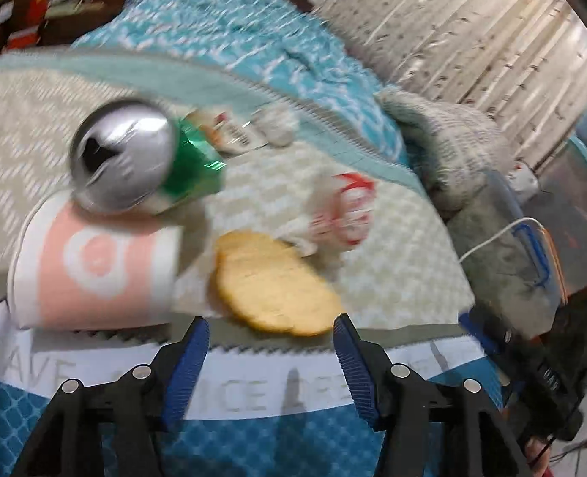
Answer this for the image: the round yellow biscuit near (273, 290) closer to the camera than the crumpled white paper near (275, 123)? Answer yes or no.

Yes.

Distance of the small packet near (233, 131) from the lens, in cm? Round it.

The depth is 28 cm.

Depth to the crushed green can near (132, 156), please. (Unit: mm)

89 mm or so.

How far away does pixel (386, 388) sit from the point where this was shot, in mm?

It's roughly 68 mm from the lens.

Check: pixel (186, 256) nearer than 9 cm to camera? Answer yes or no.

No.

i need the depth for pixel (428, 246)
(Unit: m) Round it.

That's 0.39 m.

